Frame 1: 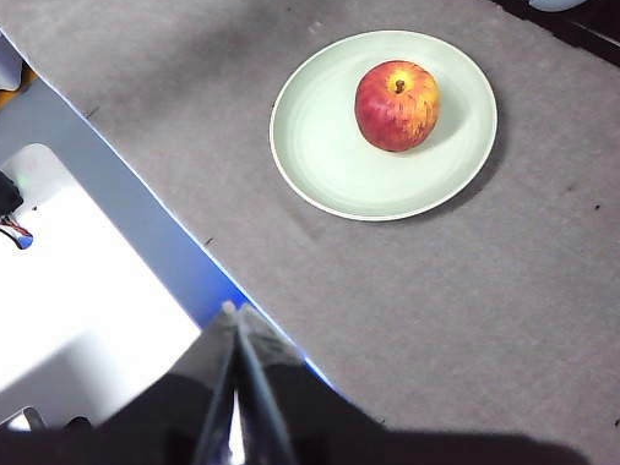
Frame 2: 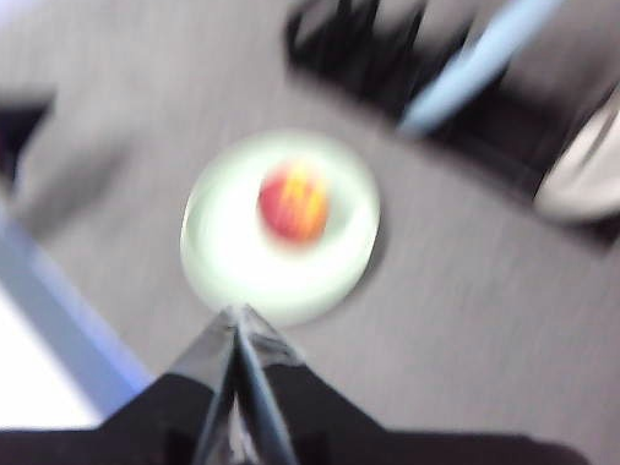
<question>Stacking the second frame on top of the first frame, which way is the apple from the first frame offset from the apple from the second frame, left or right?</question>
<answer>Right</answer>
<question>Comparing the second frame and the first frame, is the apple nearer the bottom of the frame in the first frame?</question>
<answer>No</answer>
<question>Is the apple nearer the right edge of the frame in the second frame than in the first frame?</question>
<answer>No</answer>
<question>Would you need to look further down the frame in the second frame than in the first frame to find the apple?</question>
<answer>Yes</answer>
